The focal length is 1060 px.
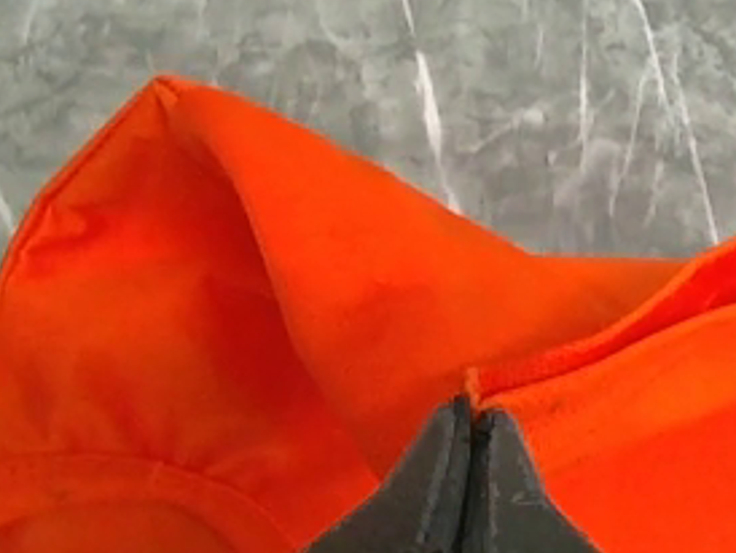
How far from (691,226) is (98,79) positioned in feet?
0.677

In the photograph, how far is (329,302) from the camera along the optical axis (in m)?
0.208

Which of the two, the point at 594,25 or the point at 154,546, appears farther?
the point at 594,25

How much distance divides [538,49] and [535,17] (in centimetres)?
1.1

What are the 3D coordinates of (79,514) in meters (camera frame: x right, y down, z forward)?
(-0.065, 0.055, 0.251)

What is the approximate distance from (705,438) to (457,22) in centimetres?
15.9

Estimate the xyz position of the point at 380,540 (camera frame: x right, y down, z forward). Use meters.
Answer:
(0.001, 0.024, 0.096)

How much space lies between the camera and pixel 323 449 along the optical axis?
0.876 feet

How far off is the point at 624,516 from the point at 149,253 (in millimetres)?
167

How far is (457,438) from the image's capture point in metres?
0.129

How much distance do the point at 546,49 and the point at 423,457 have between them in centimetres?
25.3

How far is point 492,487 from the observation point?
0.110m

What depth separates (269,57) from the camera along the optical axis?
0.304 metres

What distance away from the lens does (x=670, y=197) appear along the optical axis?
36.6 centimetres

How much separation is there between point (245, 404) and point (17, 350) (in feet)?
0.175

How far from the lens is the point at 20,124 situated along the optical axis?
272 mm

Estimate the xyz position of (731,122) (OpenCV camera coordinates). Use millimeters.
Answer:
(138, -59, 385)

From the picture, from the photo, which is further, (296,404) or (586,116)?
(586,116)

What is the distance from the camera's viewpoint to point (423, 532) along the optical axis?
9.7 centimetres

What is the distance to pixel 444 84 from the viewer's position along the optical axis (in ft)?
1.078
